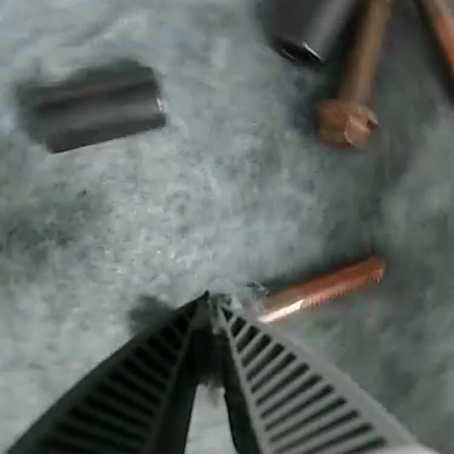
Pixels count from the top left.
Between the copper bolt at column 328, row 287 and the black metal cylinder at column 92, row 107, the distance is 9 centimetres.
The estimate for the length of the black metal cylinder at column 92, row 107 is 4 centimetres.
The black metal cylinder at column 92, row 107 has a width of 2 centimetres.
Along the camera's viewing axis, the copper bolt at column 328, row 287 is 17 centimetres out.
